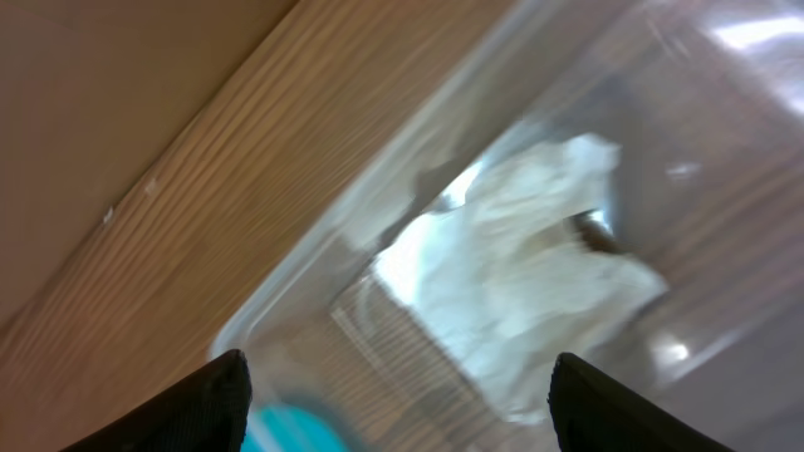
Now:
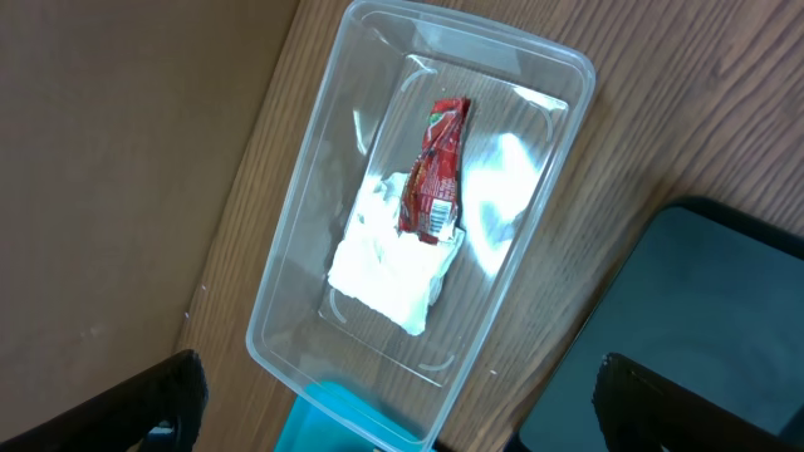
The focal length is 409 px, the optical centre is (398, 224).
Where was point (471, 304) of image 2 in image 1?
hidden
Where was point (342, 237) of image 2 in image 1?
[425, 207]
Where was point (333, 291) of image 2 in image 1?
[370, 285]
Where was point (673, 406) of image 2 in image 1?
on the gripper
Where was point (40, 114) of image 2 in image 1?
out of view
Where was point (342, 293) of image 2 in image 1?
[385, 293]
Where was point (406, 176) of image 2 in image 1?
[597, 155]
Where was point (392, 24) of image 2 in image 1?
out of view
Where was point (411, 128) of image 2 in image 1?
[636, 77]
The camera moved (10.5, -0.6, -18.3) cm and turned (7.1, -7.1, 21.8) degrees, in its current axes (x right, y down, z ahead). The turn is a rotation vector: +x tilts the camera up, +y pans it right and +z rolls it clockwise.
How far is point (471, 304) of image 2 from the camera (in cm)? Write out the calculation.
In image 1: hidden, so can't triangulate
Depth by eye ≈ 38.4 cm
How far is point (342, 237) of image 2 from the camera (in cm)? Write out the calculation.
In image 1: (425, 207)
Lens distortion: small
Without the rotation = (425, 207) rotated by (-7.1, 7.1, -21.8) degrees = (477, 238)
Parallax in x = 477 - 342 = 135 px
Pixels from centre = 477 - 398 = 79 px
Depth = (focal length · move right - pixels from centre · move ahead) / parallax = (409 · 10.5 - 79 · (-18.3)) / 135 = (4294.5 - (-1445.7)) / 135 = 5740.2 / 135 = 42.5 cm
